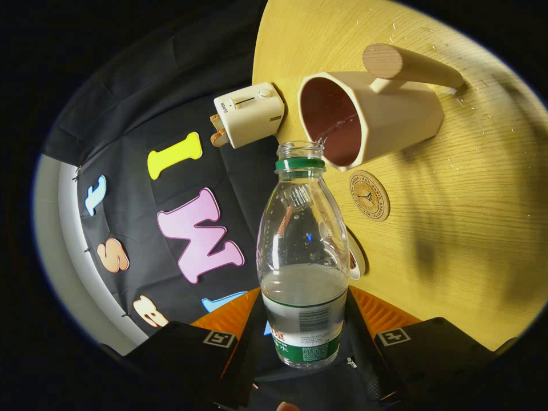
What's the distance to pixel <416, 157> from the camera position in metres? No need to be exact. Leave out the unit. 0.20
What distance separates the cream toaster from the camera in metres? No need to be exact. Leave out the unit. It may not be in the frame, in which case answer "not visible". 0.41
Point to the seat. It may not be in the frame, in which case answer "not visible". not visible
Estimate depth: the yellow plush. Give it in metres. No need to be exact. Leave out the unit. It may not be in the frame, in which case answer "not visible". not visible
